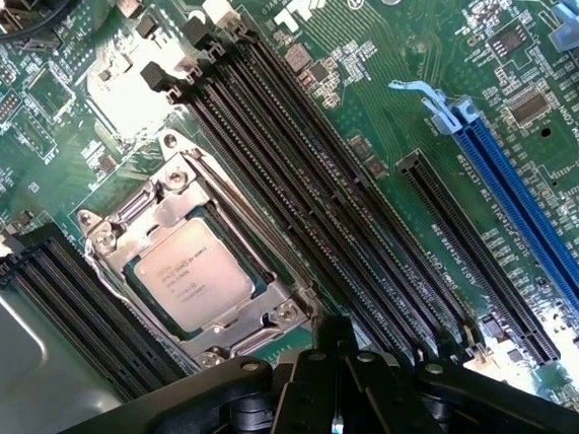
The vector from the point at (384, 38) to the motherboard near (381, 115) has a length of 2.5 cm.
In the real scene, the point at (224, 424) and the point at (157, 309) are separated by 9.2 cm, point to point.
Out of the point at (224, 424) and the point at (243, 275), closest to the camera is the point at (224, 424).
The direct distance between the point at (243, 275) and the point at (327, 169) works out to 5.4 cm.
